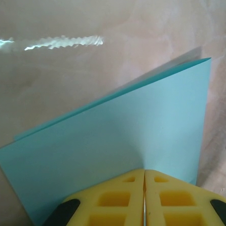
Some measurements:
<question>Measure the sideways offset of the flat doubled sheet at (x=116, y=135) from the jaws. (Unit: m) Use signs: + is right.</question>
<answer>-0.011</answer>
